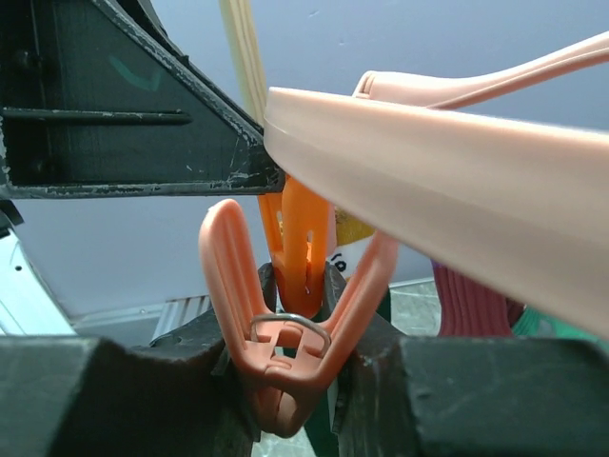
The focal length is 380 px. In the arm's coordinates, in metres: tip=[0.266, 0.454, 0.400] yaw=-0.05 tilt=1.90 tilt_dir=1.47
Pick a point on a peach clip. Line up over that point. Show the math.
Peach clip: pixel (286, 382)
Spot straight below the gripper: (298, 273)
Error right in the picture ≈ 0.003 m
Error up in the picture ≈ -0.067 m
Picture right, in the arm's axes = (cos(yaw), sin(yaw)) = (cos(-0.05), sin(-0.05)) = (0.999, -0.050)
Picture up, in the arm's axes = (-sin(yaw), cos(yaw)) = (0.050, 0.999)
Move = error right × picture right + error up × picture up = 0.003 × (0.999, -0.050) + (-0.067) × (0.050, 0.999) = (0.000, -0.067) m
Target = tip + move = (0.266, 0.454) + (0.000, -0.067) = (0.266, 0.387) m
Length of the move = √(0.000² + (-0.067)²) = 0.067 m
Lined up before moving (within 0.02 m)? 0.067 ≥ 0.02, so no
